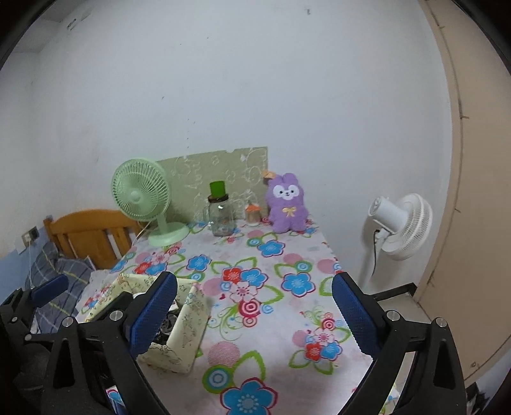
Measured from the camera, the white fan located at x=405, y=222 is 59.7 centimetres away.
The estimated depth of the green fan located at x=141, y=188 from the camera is 52.1 centimetres.
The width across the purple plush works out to 12.3 centimetres.
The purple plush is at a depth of 66.9 centimetres.
